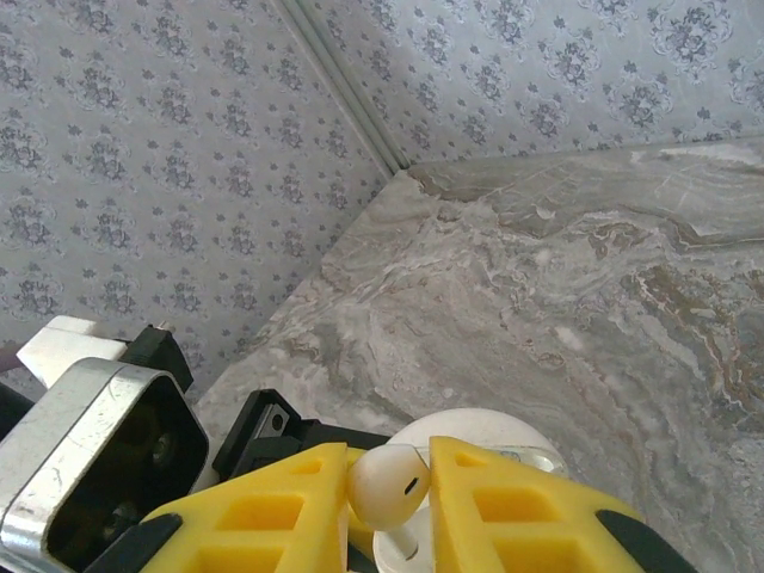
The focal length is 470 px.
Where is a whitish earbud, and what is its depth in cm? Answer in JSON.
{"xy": [388, 480], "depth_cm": 8.5}
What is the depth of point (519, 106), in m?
0.602
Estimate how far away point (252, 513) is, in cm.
7.2
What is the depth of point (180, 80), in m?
0.624
